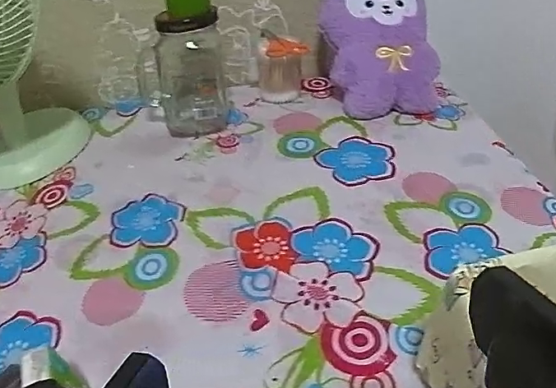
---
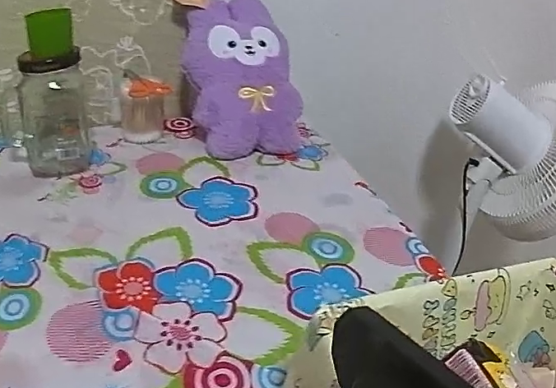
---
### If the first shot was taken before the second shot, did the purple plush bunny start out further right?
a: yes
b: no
a

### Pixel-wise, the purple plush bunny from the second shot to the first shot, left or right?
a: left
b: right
b

